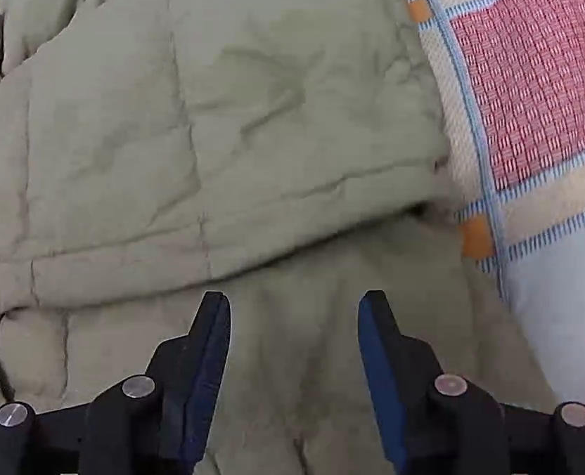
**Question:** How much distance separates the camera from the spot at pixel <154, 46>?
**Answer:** 18.0 centimetres

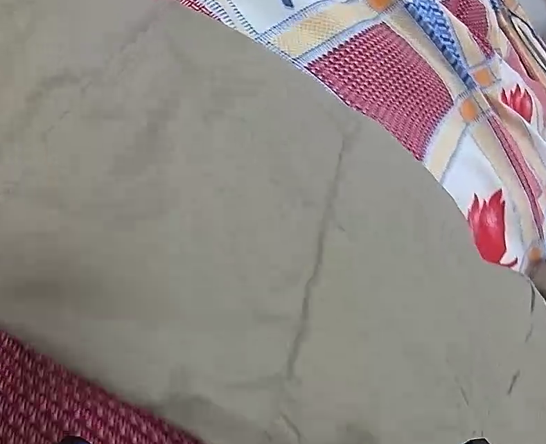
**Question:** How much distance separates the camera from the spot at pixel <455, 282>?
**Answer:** 20.5 centimetres

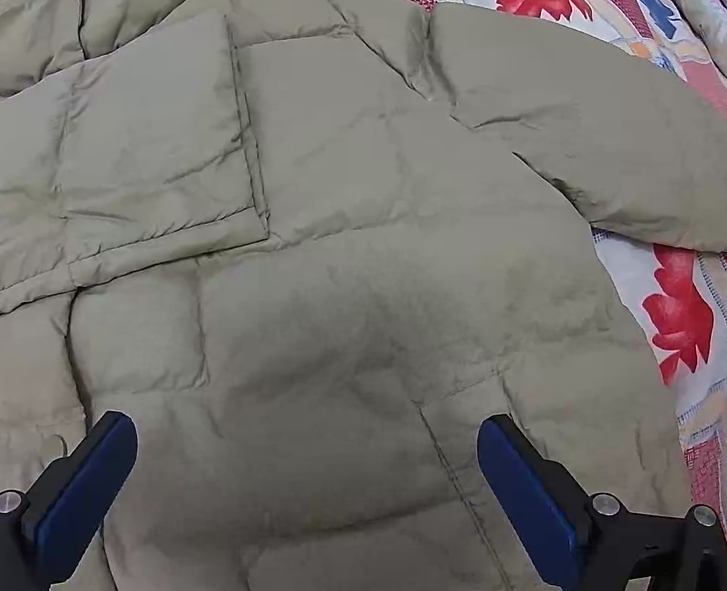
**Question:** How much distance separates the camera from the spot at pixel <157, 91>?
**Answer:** 16.6 centimetres

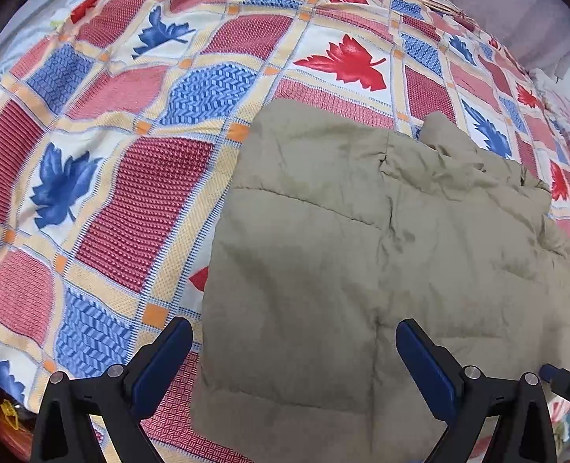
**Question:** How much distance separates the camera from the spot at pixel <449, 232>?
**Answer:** 15.2 centimetres

